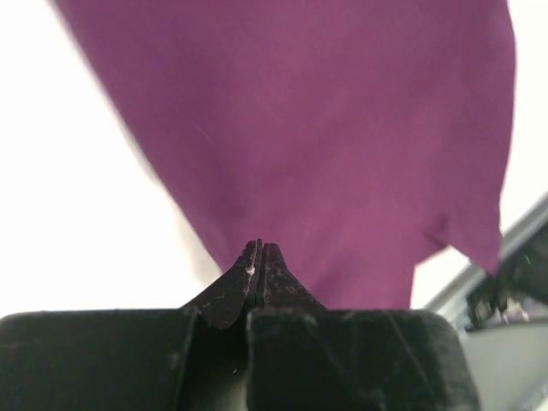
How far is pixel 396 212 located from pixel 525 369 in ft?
2.031

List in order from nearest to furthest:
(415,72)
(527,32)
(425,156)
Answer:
1. (415,72)
2. (425,156)
3. (527,32)

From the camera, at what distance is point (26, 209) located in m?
0.167

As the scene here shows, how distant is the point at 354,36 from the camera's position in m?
0.204

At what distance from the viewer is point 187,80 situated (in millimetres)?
175

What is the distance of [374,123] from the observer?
0.757 feet

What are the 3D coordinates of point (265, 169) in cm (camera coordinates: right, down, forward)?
(-0.6, -2.5, 20.6)

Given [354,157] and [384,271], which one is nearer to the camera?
[354,157]

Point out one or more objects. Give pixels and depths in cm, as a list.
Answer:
- cloth [325,128]: 21.6 cm

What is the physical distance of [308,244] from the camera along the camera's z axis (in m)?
0.232

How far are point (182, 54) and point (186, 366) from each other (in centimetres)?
16.9

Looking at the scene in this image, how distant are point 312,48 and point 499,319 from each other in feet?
1.619

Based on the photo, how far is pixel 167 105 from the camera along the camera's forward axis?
0.177 meters

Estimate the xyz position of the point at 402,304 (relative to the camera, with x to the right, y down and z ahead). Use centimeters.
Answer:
(11.2, 8.3, 29.6)

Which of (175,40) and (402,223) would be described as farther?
(402,223)

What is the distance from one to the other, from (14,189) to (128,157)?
0.055m

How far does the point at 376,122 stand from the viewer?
0.758ft

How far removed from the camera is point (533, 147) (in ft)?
1.285
